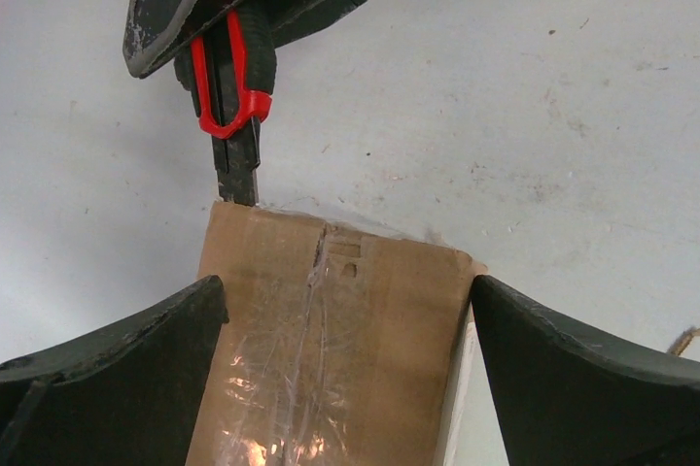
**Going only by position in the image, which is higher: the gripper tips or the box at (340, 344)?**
The gripper tips are higher in the image.

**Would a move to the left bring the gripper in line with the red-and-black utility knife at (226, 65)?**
yes

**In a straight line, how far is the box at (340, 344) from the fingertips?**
2.1 centimeters away.

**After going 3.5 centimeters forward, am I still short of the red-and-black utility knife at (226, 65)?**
yes

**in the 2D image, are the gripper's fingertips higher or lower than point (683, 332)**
The gripper's fingertips are higher in the 2D image.

